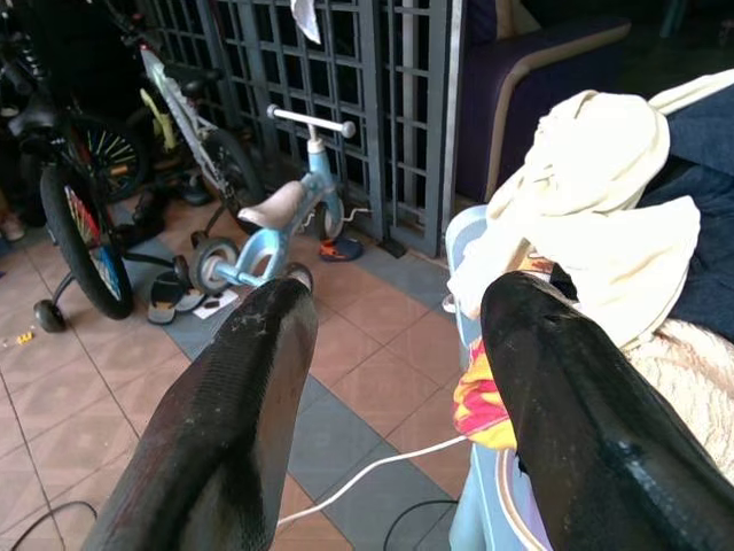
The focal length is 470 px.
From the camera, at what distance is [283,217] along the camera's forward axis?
126.2cm

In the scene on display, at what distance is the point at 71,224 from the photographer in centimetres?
109.3

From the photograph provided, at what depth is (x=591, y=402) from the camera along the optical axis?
62 millimetres

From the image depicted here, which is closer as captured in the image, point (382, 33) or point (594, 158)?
point (594, 158)

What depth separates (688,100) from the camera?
334 mm

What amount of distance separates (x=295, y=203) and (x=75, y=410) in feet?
2.43

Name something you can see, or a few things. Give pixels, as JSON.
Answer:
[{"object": "purple sofa", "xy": [539, 69]}]

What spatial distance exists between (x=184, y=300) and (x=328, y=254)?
43.9cm

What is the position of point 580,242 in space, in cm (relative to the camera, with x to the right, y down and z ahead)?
(13.7, -2.1, 30.6)

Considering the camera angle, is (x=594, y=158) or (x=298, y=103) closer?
(x=594, y=158)

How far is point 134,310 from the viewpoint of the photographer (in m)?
1.34

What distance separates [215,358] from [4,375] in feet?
4.86

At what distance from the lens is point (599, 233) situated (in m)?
0.30

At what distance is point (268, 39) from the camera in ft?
4.98

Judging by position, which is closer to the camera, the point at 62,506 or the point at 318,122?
the point at 62,506

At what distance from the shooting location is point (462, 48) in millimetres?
1159

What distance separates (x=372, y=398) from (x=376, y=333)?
0.20 metres

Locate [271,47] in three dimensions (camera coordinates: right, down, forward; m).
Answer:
(-0.327, -0.737, 1.507)
